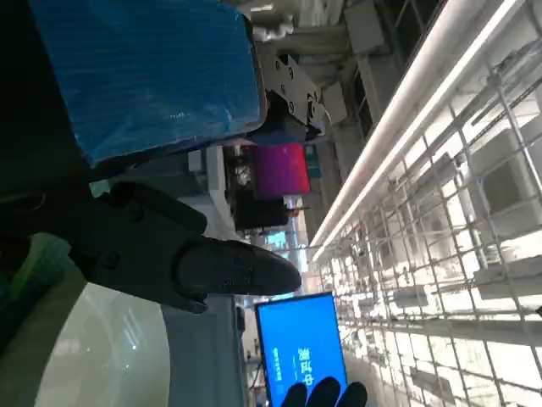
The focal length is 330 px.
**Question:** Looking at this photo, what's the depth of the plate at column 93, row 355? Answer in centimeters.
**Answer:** 34.0cm

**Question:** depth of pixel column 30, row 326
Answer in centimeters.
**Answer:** 22.6cm

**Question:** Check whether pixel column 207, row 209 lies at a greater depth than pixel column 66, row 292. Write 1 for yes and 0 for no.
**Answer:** 1

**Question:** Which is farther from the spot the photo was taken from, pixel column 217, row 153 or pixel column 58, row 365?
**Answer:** pixel column 217, row 153

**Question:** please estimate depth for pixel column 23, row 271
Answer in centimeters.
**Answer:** 22.9cm

